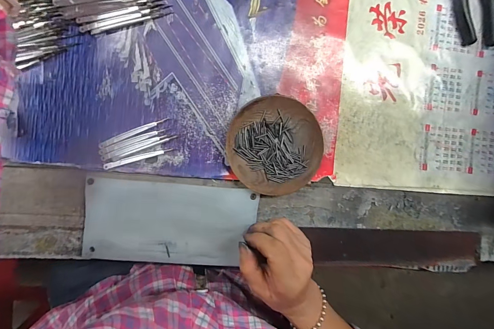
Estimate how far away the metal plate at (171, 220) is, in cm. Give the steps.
Edge pixels: (84, 212), (256, 222)
Real span ≈ 20.4 cm
Span in the image = √((256 - 84)² + (222 - 212)²) = 172 px
Focal length ≈ 270 px
Distance from the camera = focal length × real span / span in the image = 270 × 20.4 / 172 = 32.0 cm
